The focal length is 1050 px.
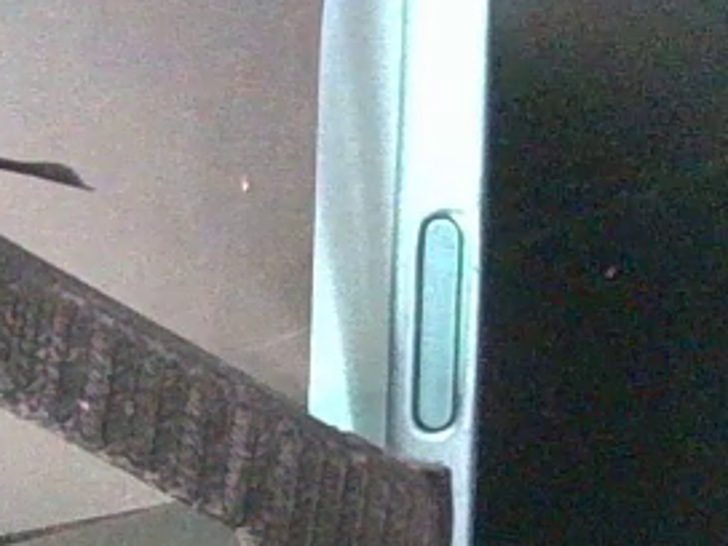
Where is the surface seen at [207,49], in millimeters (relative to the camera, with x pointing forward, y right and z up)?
(198, -29, 41)

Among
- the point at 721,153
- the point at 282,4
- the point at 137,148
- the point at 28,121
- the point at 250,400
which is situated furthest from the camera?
the point at 28,121

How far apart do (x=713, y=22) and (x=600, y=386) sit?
0.046 m

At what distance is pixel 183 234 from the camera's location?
20.1 cm

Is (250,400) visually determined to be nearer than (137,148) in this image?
Yes

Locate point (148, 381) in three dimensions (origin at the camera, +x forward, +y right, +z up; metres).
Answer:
(0.072, -0.015, -0.008)

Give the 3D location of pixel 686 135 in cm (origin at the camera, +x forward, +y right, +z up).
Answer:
(12.6, 3.9, 1.6)

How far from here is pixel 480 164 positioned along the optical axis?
3.30 inches

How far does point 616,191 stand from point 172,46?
106 mm

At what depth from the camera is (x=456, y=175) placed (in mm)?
83

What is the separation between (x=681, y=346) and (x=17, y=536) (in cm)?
9.9

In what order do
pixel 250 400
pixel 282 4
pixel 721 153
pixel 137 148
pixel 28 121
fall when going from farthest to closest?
pixel 28 121, pixel 137 148, pixel 282 4, pixel 721 153, pixel 250 400

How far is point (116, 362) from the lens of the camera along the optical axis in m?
0.071

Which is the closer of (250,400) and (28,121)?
(250,400)

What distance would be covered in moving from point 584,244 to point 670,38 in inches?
1.06

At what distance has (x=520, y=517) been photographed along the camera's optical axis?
0.462 feet

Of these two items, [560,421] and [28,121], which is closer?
[560,421]

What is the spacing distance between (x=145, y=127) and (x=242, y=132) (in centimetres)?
3.2

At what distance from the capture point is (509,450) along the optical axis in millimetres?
143

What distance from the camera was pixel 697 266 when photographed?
0.124m

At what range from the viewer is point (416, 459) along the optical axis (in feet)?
0.268

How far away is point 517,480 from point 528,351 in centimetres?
1.8

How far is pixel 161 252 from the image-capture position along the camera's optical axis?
206mm
